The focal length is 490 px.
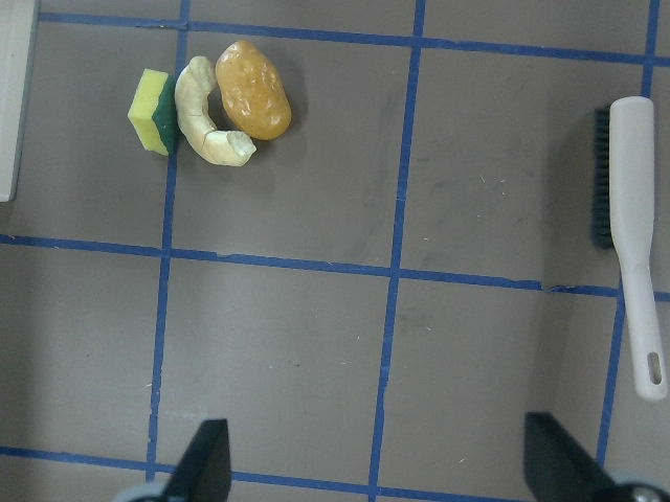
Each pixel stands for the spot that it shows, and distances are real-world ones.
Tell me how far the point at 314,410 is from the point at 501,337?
0.214 meters

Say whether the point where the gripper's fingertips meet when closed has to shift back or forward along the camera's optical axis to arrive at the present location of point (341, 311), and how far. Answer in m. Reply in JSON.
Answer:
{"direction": "forward", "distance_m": 0.354}

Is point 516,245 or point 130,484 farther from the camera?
point 130,484

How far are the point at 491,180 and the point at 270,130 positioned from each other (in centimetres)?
23.0

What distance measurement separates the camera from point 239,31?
504 millimetres

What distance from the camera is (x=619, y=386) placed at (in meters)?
0.509

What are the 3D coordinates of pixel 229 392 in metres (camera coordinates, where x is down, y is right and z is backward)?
(0.151, -0.115, -0.525)

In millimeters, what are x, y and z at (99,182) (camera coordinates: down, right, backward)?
(-75, -252, -517)

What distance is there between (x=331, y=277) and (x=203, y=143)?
187 millimetres

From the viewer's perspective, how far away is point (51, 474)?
53.9cm

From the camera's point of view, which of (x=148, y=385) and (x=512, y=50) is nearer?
(x=512, y=50)

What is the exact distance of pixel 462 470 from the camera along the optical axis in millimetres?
521

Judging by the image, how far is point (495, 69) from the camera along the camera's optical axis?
1.615 feet

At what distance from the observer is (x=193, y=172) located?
0.514 meters

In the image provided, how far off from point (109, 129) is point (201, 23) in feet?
0.483

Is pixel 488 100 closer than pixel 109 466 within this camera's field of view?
Yes

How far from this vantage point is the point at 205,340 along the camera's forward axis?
0.522 metres

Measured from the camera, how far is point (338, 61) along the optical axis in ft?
1.638

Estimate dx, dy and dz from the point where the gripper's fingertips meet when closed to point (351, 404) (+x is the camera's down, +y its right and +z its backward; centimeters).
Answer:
(10.4, 0.4, -36.0)

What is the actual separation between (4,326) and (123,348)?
0.134m

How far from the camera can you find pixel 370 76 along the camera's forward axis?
0.498 metres

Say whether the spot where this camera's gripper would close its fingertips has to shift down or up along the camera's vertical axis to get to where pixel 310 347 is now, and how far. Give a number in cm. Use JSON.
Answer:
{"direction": "down", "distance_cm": 4.3}

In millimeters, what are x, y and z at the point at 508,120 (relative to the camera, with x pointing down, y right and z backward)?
(-135, 175, -495)

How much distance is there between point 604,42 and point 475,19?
13.1cm

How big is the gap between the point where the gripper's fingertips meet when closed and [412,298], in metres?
0.357
